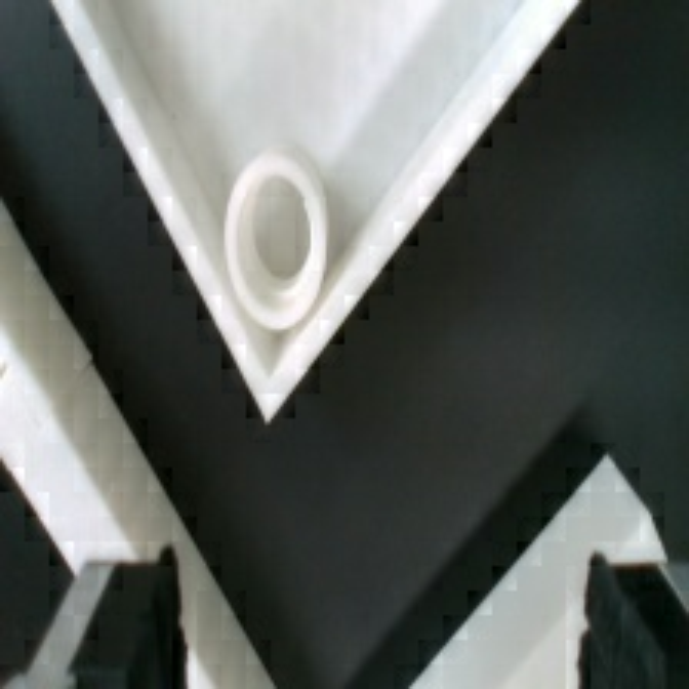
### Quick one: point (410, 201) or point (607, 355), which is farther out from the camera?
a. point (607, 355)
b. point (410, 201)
a

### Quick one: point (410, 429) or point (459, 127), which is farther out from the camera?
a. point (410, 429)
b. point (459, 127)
a

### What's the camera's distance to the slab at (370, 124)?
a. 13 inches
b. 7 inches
b

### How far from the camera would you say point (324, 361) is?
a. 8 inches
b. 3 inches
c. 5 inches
a

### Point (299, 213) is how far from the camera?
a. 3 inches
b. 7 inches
b

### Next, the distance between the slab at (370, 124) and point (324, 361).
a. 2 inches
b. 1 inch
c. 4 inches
a

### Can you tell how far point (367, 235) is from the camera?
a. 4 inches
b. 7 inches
b

